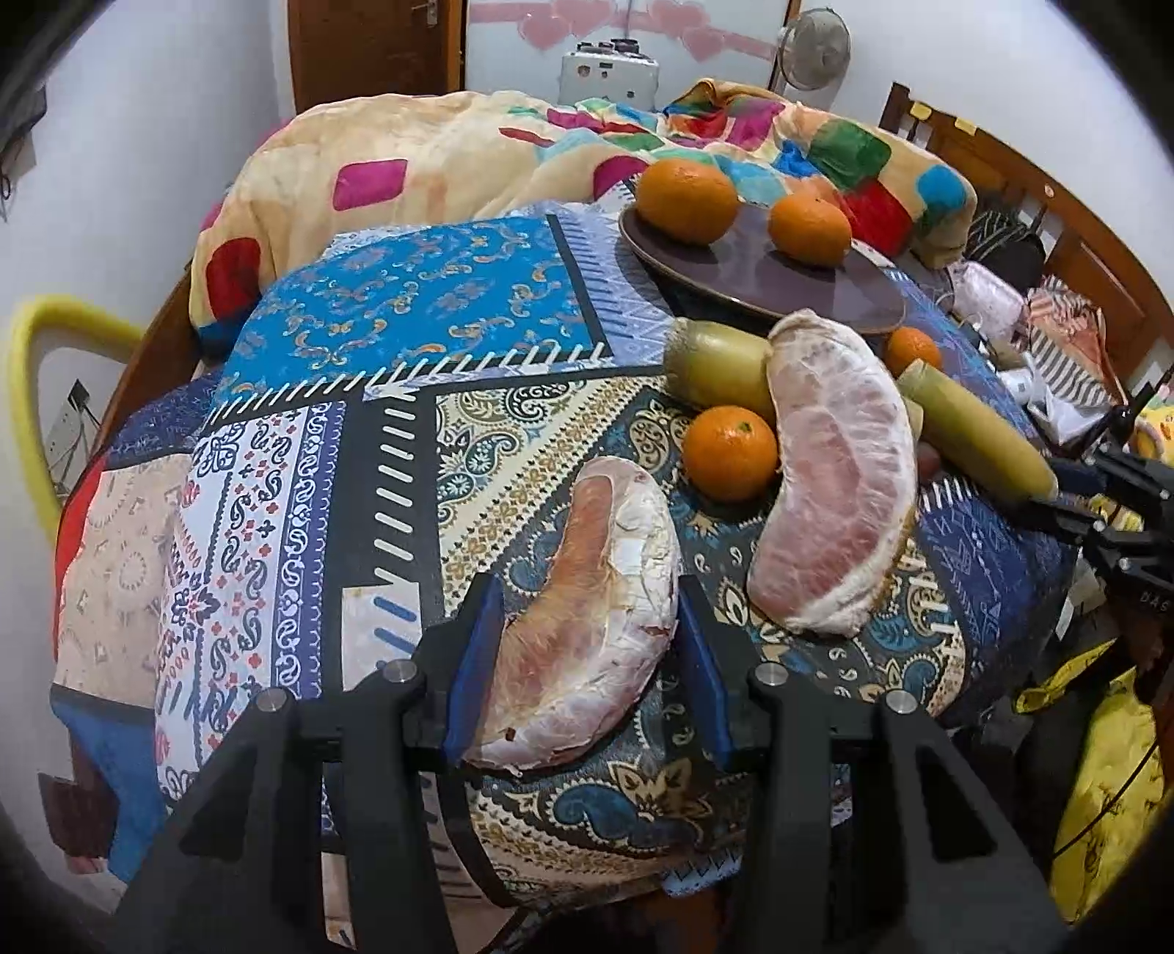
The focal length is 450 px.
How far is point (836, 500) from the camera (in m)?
0.124
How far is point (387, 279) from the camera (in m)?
0.233
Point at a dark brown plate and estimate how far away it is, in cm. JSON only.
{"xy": [739, 269], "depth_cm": 25.4}
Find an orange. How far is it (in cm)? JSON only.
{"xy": [727, 448], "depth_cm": 13.9}
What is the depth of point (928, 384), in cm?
15.9
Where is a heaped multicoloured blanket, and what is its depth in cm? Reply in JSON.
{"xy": [458, 157], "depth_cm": 42.9}
